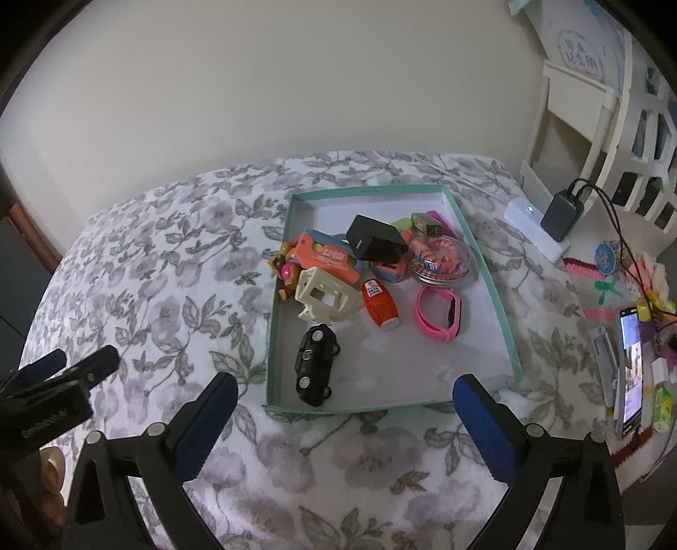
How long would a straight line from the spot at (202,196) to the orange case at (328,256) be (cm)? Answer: around 37.2 centimeters
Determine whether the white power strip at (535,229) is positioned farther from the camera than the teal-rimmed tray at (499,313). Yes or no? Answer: yes
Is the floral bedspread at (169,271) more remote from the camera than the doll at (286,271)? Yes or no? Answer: yes
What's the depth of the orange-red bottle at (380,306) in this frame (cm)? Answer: around 24.9 centimeters
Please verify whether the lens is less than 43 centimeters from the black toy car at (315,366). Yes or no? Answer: yes
